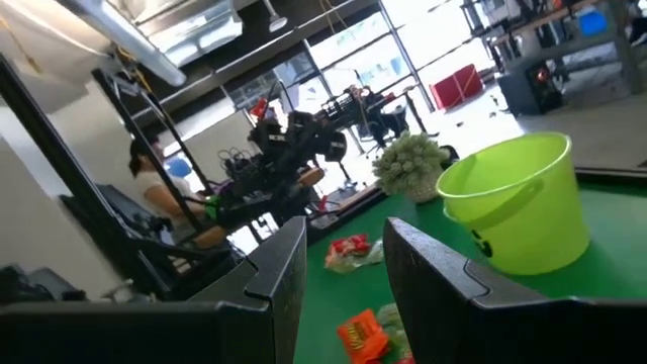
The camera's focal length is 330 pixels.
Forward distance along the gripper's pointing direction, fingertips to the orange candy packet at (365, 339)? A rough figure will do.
About 19 cm, forward only.
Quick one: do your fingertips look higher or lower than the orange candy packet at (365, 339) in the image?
In the image, the fingertips appear higher than the orange candy packet at (365, 339).
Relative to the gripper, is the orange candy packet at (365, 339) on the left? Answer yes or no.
no
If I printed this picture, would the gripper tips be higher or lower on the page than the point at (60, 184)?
In the picture, the gripper tips appear lower than the point at (60, 184).
